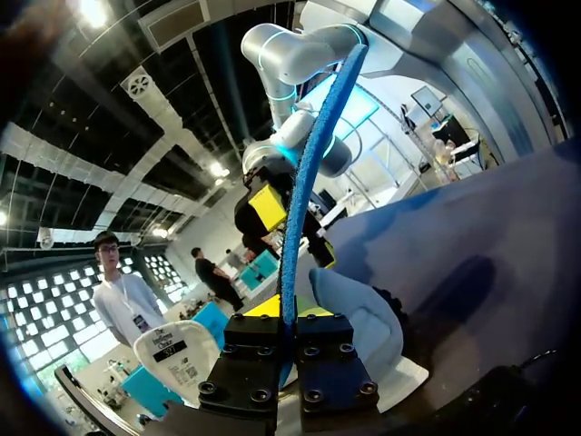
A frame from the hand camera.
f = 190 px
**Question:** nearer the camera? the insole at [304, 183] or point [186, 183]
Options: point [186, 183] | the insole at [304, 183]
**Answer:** the insole at [304, 183]

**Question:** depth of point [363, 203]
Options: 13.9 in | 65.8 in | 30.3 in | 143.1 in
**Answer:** 143.1 in

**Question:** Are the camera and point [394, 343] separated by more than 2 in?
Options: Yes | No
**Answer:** Yes

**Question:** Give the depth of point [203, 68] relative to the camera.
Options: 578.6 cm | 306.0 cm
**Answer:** 306.0 cm

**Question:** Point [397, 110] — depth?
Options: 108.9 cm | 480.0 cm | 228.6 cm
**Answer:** 228.6 cm

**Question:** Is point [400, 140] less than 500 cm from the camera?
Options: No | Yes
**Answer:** Yes

